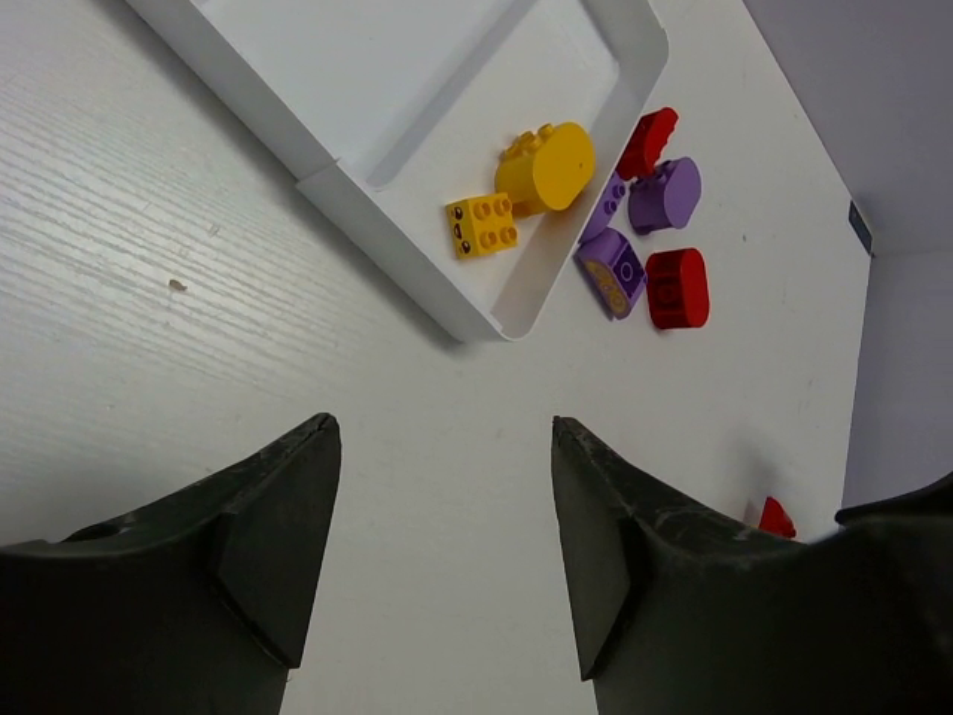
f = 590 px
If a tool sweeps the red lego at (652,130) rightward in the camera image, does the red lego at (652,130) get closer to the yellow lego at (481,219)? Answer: no
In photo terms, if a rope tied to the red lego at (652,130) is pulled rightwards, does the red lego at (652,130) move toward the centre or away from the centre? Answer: away from the centre
